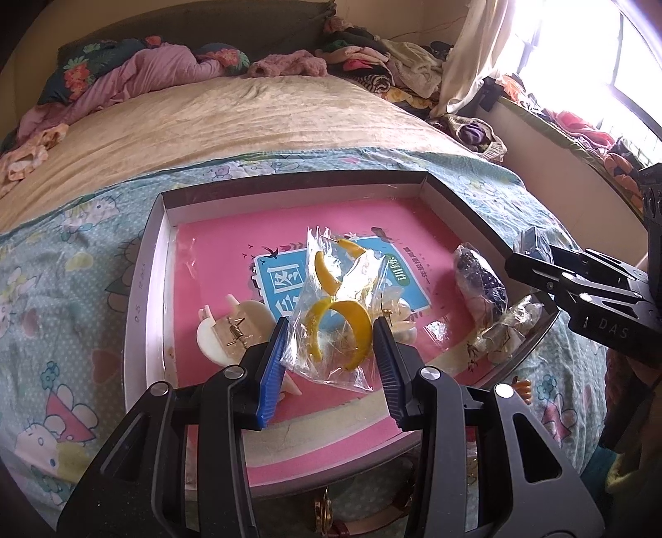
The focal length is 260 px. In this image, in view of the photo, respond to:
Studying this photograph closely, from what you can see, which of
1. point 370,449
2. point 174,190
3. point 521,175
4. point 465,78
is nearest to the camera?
point 370,449

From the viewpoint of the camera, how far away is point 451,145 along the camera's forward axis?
55.7cm

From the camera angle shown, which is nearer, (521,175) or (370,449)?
(370,449)

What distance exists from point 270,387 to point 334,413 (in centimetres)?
6.9

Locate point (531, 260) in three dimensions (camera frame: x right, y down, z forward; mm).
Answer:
(133, -2, 130)

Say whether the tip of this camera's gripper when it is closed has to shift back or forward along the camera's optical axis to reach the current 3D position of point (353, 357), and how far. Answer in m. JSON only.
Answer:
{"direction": "back", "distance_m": 0.024}

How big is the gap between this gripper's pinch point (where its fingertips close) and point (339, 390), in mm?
39

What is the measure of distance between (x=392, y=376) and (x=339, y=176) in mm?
216

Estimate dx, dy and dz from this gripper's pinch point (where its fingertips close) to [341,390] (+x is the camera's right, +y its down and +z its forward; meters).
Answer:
(0.006, 0.039, 0.005)

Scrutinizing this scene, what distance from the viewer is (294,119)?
485 mm

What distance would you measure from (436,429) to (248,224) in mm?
215

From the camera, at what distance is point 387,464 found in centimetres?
11.0

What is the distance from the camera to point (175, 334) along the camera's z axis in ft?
0.464

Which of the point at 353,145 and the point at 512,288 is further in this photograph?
the point at 353,145

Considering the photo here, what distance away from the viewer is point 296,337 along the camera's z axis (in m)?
0.105

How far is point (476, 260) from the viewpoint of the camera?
7.42 inches

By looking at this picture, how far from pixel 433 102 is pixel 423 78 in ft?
0.607

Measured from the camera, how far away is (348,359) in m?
0.109

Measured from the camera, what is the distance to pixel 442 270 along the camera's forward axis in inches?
8.62

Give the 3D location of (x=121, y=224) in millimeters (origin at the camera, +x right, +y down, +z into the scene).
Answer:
(-220, -42, 199)

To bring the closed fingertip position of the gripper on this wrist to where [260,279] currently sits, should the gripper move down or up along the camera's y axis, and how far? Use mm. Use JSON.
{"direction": "up", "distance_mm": 23}

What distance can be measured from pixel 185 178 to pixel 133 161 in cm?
15.3

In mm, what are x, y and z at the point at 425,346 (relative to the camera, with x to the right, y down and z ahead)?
(66, 57, 163)

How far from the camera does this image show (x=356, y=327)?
11.1 cm

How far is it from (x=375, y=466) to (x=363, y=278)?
0.094 meters

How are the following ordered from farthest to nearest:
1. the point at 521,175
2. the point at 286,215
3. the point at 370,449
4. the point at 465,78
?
the point at 521,175 → the point at 465,78 → the point at 286,215 → the point at 370,449
